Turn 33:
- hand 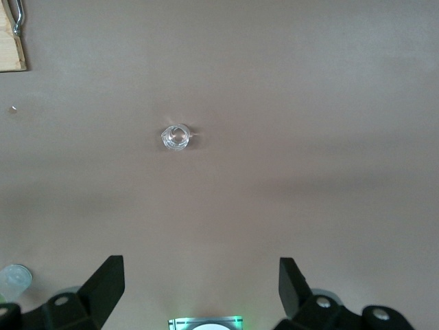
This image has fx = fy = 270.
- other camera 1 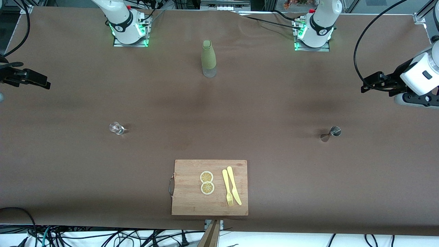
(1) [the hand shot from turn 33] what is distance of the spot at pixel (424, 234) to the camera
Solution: 64.5 cm.
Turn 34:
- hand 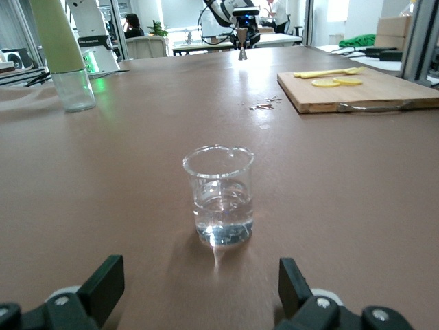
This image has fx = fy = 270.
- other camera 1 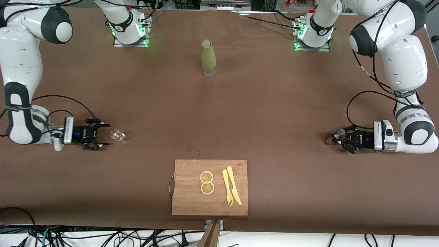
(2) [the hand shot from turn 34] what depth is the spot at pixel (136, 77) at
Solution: 98.0 cm.
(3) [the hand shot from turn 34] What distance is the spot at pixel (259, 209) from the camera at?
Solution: 22.2 cm.
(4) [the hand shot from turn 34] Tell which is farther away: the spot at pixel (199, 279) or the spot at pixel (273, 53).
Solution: The spot at pixel (273, 53).
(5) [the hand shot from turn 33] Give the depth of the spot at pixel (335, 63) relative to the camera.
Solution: 53.2 cm.
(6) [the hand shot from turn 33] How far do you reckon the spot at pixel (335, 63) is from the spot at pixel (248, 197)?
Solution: 33.5 cm.
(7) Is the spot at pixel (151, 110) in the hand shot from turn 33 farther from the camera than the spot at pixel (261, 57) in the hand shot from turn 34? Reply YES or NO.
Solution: NO.
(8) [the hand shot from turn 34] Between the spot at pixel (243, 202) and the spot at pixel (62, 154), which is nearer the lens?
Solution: The spot at pixel (243, 202).
